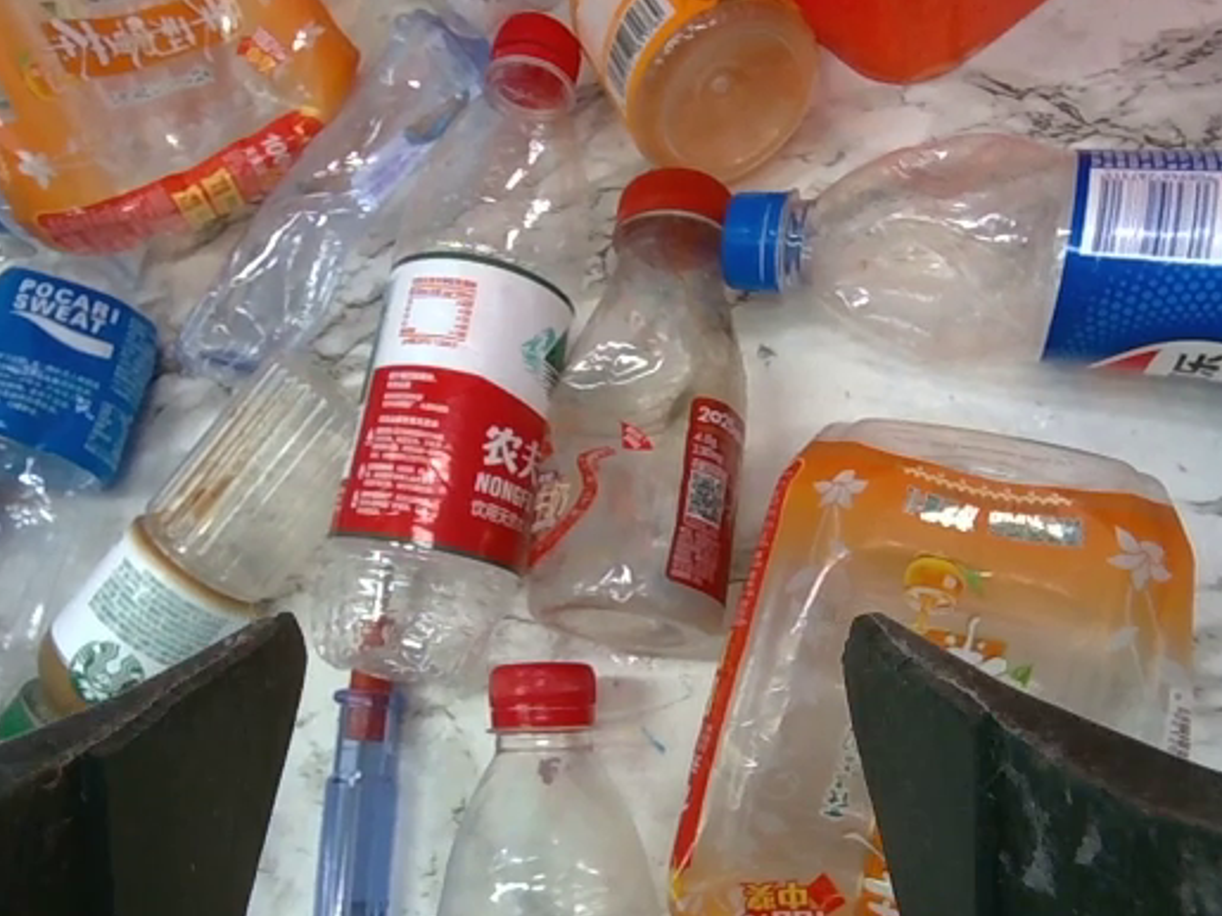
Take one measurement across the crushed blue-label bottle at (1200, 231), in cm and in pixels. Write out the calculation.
True size: about 5.8 cm
Opposite edges: (1200, 150), (1200, 378)
Apparent size = 378 - 150 = 228 px
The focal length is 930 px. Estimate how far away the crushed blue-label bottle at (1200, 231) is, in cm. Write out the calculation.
Distance = focal length * true size / apparent size = 930 * 5.8 / 228 = 23.7 cm
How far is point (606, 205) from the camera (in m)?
0.343
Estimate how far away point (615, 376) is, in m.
0.280
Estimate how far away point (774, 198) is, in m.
0.285
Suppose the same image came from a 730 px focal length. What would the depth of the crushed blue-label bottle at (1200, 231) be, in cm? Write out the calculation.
Distance = focal length * true size / apparent size = 730 * 5.8 / 228 = 18.6 cm
